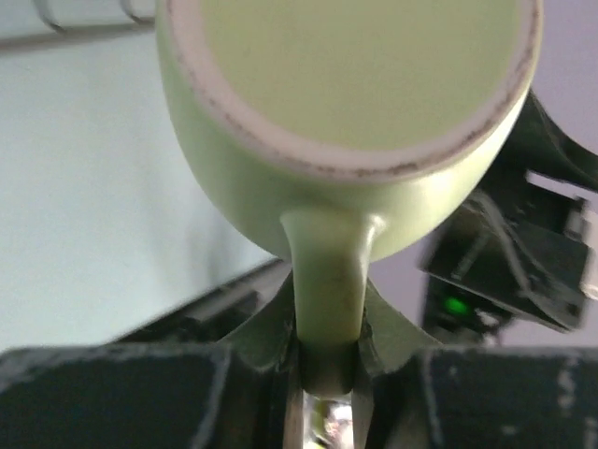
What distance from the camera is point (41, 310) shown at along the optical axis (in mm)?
341

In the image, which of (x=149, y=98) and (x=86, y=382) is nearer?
(x=86, y=382)

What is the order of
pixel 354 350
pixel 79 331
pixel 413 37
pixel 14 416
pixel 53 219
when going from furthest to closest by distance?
pixel 79 331 → pixel 53 219 → pixel 354 350 → pixel 413 37 → pixel 14 416

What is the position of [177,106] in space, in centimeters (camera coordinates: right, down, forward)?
(-1.9, -1.9, 6.6)

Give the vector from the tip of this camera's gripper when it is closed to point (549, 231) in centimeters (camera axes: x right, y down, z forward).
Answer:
(15.1, -1.3, 9.7)

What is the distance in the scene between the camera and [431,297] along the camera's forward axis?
38.3 centimetres

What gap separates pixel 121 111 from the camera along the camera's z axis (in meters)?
0.40

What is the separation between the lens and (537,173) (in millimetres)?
256

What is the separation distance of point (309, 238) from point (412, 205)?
17 mm

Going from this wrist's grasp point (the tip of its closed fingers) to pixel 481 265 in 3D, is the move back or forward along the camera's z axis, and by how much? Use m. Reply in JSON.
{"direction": "forward", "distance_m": 0.086}

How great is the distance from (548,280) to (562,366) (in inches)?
9.13

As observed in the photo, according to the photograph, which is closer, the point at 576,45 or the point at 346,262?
the point at 346,262

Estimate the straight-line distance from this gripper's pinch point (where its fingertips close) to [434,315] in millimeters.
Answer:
258

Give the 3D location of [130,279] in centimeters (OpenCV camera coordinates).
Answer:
(-17.1, 5.6, 42.8)

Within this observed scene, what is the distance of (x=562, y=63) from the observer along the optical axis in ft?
2.10

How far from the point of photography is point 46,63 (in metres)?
0.32

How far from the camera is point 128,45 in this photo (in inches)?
15.53

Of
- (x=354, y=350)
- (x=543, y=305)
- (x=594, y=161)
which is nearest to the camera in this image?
(x=354, y=350)

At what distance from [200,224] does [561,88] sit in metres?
0.63

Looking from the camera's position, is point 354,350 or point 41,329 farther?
point 41,329

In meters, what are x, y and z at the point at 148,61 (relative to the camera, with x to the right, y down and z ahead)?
(-0.151, -0.164, 0.419)

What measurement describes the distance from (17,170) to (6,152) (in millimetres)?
15

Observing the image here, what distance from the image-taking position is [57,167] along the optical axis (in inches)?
13.44

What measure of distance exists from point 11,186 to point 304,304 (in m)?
0.32

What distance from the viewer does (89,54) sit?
35.7 centimetres

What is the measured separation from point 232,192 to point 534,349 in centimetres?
5.1

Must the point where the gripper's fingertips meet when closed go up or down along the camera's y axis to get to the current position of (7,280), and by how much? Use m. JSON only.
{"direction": "down", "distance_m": 0.023}
